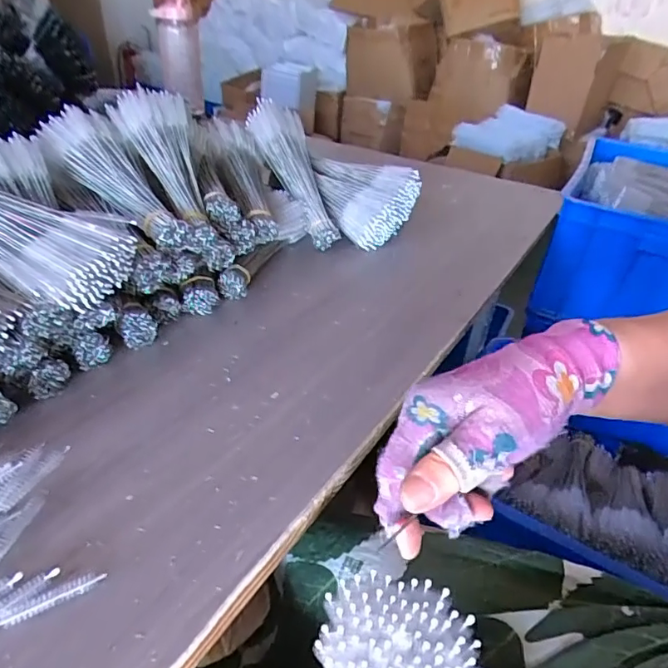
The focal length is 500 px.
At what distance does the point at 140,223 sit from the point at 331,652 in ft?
1.443

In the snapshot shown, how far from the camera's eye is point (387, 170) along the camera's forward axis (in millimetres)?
796

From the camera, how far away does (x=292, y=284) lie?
2.147 ft

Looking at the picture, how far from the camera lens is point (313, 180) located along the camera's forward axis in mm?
784

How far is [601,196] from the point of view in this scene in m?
1.023

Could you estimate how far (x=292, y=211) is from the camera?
713 millimetres

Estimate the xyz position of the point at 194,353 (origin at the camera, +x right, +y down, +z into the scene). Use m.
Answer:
(-0.144, 0.020, 0.520)

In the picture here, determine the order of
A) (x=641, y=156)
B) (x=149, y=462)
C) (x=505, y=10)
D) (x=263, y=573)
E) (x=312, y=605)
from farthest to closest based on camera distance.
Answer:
(x=505, y=10)
(x=641, y=156)
(x=312, y=605)
(x=149, y=462)
(x=263, y=573)

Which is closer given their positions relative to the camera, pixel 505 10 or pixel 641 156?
pixel 641 156

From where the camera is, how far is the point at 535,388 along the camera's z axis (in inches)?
9.84

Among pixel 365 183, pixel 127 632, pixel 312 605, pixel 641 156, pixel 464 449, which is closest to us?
pixel 464 449

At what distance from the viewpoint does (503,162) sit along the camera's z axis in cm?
223.2

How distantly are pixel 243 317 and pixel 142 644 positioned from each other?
0.354m

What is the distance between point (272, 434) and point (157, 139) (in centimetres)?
40.4

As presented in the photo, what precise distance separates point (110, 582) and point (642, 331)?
349 millimetres

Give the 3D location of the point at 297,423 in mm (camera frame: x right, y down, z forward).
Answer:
(-33, 80, 449)

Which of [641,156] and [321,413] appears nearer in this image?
[321,413]

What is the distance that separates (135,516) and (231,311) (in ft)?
0.935

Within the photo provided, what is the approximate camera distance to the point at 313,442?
433mm

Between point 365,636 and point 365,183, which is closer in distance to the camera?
point 365,636

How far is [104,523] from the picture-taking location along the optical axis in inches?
13.75

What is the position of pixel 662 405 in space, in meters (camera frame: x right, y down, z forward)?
(0.191, 0.042, 0.293)

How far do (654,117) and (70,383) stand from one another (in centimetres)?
265.9
